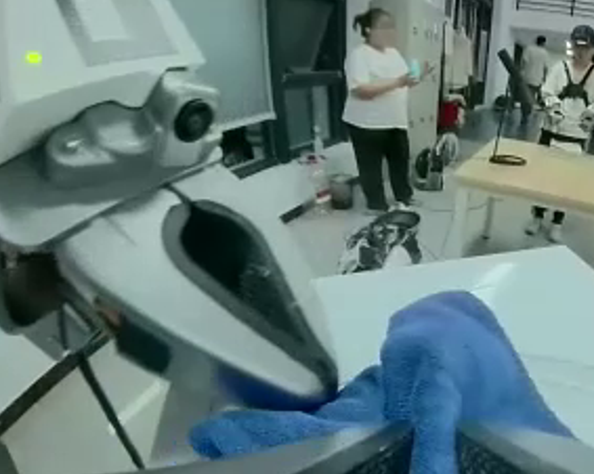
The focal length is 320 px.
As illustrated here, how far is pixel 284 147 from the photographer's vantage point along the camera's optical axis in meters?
2.874

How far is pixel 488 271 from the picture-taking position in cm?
18.9

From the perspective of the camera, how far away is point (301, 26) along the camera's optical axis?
8.991 ft

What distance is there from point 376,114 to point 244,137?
123.2cm

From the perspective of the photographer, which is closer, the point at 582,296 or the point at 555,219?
the point at 582,296

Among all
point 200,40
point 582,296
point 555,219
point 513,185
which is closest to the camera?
point 582,296

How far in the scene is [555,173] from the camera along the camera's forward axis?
105.9cm

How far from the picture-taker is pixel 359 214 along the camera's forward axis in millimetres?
2644

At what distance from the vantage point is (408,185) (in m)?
2.571

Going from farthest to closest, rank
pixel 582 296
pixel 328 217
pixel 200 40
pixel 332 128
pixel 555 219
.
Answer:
1. pixel 332 128
2. pixel 328 217
3. pixel 200 40
4. pixel 555 219
5. pixel 582 296

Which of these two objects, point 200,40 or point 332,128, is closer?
point 200,40

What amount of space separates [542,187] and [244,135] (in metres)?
2.471

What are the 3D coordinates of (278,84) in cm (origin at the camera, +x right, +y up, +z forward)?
(-21.3, 123.0, 262.6)

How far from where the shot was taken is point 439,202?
261.3 cm

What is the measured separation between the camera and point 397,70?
6.842 ft

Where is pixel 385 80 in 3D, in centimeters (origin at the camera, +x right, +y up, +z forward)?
(53.0, 109.1, 204.5)

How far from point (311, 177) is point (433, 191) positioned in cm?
116.4

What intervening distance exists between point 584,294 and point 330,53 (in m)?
3.480

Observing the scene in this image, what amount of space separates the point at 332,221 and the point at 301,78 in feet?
4.396

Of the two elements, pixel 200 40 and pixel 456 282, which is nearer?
pixel 456 282

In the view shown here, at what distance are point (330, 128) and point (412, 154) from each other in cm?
97.6

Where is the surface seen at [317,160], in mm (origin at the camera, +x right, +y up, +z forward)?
(149, 612, 2597)

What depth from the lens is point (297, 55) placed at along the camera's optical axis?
2838 mm
